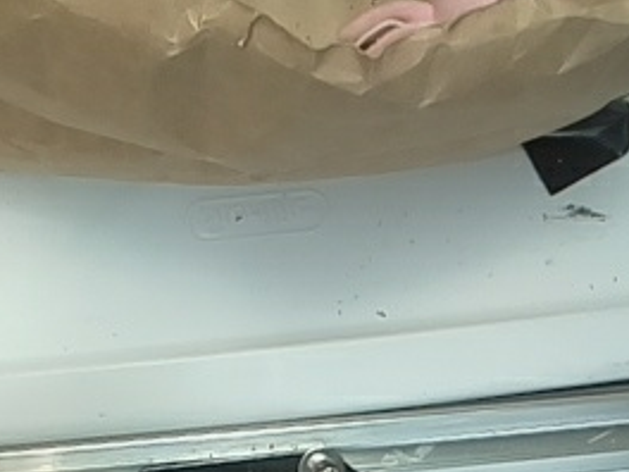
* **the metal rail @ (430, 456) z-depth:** 256 millimetres
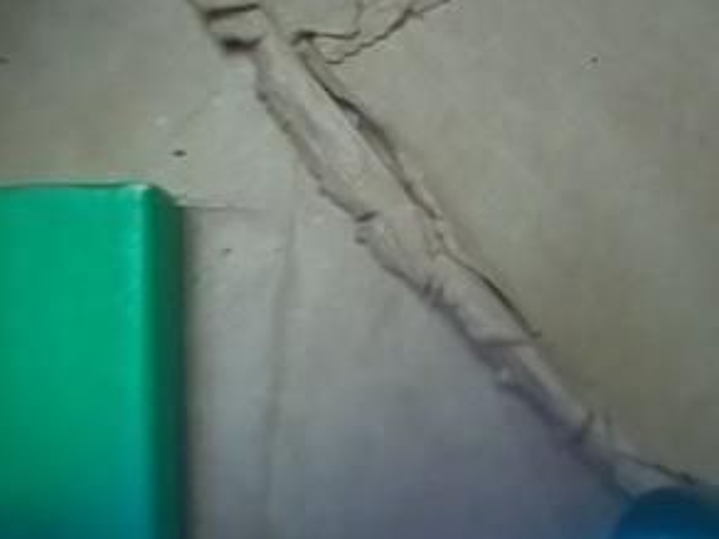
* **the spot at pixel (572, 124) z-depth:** 89 millimetres
